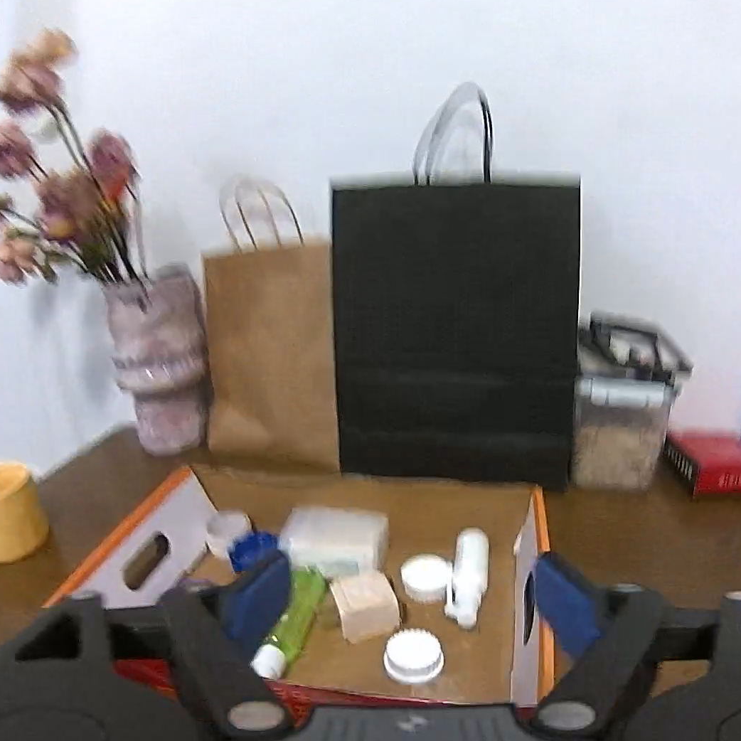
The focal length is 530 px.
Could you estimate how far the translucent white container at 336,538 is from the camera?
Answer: About 432 mm from the camera.
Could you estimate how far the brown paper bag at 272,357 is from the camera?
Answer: About 626 mm from the camera.
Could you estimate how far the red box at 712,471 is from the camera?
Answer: About 518 mm from the camera.
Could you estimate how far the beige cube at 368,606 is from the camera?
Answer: About 362 mm from the camera.
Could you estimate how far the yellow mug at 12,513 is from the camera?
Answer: About 432 mm from the camera.
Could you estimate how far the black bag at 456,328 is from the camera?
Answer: About 521 mm from the camera.
